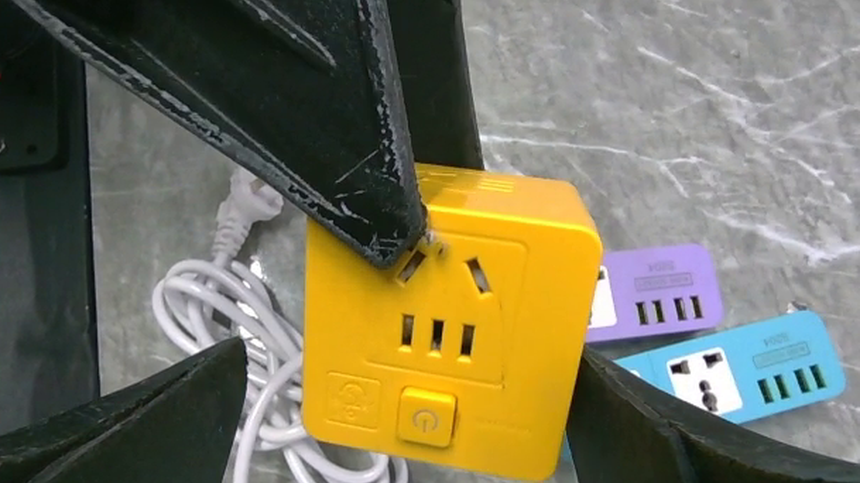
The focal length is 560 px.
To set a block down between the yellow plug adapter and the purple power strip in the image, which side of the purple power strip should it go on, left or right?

left

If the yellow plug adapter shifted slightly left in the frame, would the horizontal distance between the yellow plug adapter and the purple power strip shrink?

no

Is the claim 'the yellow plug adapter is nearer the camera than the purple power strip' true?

yes

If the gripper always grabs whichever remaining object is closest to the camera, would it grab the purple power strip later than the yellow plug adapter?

yes

